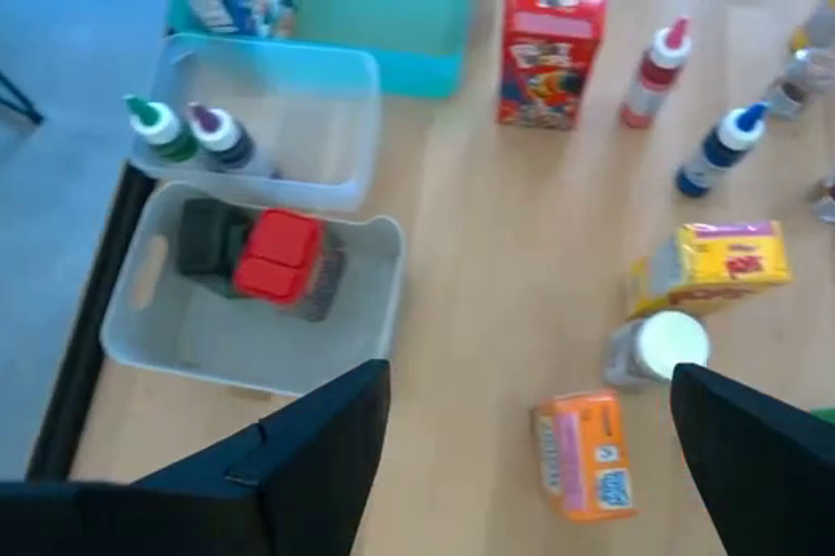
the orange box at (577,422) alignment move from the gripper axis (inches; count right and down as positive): [1.8, 4.7]
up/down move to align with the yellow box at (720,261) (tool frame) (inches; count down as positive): 1.5
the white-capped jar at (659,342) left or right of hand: right
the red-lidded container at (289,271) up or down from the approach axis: down
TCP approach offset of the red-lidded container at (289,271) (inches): 9.9
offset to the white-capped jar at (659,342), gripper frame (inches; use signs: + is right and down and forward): [4.1, 3.5, 8.2]
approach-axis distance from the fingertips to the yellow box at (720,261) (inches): 8.6
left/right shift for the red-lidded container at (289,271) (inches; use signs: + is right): -5.8
